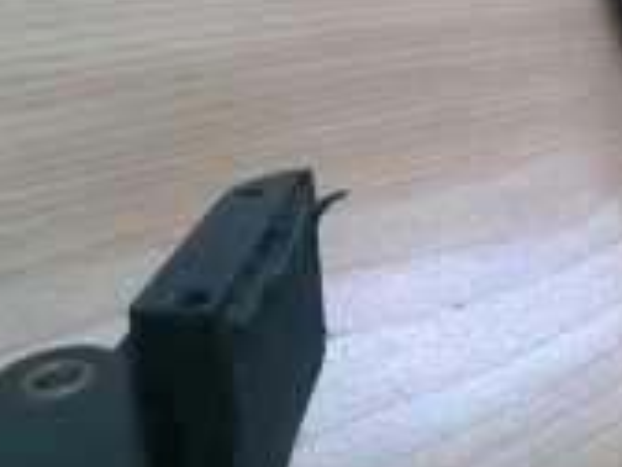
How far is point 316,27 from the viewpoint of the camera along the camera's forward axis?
182mm

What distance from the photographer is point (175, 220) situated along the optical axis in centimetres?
15.2

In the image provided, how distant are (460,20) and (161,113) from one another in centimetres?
7.5

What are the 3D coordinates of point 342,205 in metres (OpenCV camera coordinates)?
(0.007, -0.005, 0.159)

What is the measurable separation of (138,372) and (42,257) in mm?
71

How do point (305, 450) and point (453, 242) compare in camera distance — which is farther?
point (453, 242)

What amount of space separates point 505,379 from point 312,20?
0.296 feet

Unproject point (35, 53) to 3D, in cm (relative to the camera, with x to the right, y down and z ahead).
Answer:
(-5.1, -3.4, 16.6)

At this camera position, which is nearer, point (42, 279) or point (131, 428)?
point (131, 428)

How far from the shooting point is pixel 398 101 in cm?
17.5

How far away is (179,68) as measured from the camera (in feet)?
0.56

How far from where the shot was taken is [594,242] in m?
0.16

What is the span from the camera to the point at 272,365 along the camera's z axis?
0.09 metres

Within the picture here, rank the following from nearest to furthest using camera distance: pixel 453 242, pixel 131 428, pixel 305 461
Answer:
pixel 131 428 < pixel 305 461 < pixel 453 242

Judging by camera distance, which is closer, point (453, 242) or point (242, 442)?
point (242, 442)

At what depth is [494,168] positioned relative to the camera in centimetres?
17.0

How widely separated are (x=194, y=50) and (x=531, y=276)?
0.271 ft

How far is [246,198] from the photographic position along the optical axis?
0.10m

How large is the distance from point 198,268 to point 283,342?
1.4 cm

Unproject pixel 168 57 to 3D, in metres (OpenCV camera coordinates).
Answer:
(-0.027, -0.035, 0.171)

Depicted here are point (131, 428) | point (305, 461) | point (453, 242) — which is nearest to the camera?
point (131, 428)

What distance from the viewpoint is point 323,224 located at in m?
0.16

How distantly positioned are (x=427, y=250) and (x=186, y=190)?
0.05 meters
